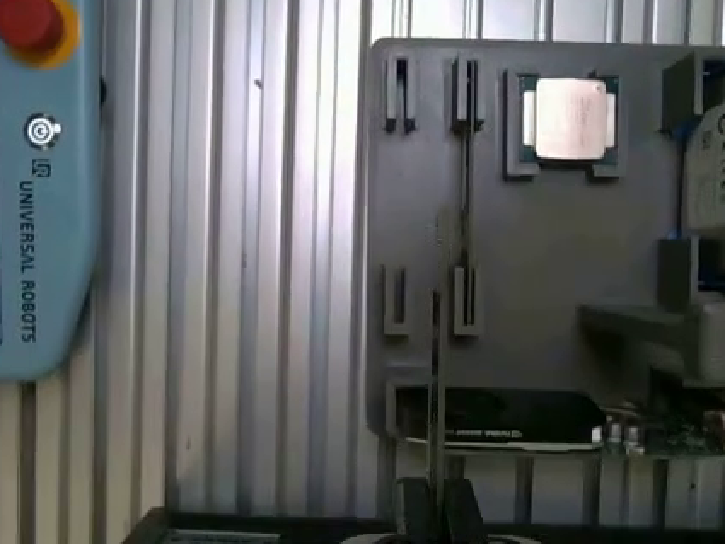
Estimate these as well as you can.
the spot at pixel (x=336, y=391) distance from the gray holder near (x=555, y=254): 5.6in
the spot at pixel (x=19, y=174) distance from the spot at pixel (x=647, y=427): 12.8in
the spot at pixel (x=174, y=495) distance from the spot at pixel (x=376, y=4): 11.6in
